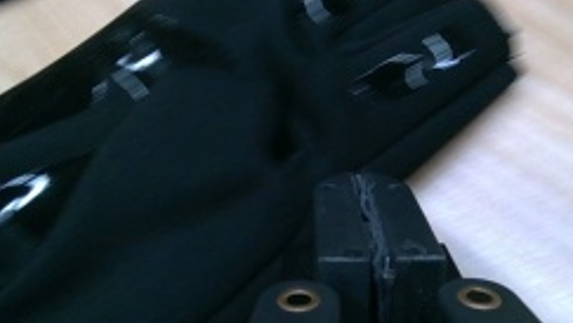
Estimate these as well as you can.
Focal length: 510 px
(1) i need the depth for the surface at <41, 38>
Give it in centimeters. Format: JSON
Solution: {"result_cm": 16.7}
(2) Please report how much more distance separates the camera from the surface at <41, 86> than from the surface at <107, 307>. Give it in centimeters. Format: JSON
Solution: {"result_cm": 4.2}
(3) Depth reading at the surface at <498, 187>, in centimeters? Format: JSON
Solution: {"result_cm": 12.4}
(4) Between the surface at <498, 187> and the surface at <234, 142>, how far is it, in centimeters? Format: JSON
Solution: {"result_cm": 6.5}
